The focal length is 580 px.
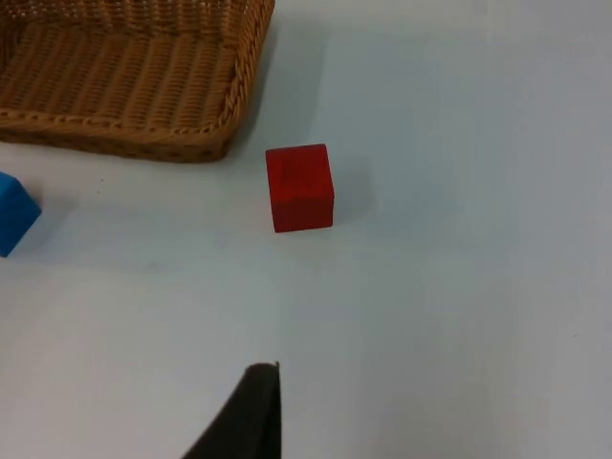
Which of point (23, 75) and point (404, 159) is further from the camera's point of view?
point (23, 75)

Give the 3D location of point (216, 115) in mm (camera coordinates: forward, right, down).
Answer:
(523, -79, -117)

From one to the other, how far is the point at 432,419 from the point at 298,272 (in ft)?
0.478

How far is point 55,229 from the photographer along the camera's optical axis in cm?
48.2

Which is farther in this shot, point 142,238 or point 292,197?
point 142,238

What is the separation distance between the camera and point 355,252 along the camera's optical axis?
0.463 m

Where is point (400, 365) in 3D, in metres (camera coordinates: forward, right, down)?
(0.417, 0.068, 0.086)

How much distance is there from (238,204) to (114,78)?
0.183m

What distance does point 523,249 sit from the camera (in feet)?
1.511

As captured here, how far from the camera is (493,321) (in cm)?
43.1

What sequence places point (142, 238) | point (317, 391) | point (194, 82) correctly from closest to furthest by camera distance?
point (317, 391), point (142, 238), point (194, 82)

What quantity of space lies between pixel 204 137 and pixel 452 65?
26.4 centimetres

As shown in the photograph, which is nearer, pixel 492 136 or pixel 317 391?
pixel 317 391

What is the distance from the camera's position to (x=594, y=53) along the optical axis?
1.851ft

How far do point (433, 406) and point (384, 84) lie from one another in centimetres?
30.3

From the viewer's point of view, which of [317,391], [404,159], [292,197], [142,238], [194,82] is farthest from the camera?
[194,82]

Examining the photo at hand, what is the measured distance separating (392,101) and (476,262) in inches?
6.98

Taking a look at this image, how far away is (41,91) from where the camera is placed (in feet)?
1.787

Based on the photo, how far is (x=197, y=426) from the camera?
0.400 meters

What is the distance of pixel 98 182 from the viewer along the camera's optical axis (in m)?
0.504

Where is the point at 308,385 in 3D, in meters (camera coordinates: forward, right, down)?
(0.411, 0.003, 0.099)

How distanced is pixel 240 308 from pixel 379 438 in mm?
137

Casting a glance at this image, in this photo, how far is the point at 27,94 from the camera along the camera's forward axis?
543 mm
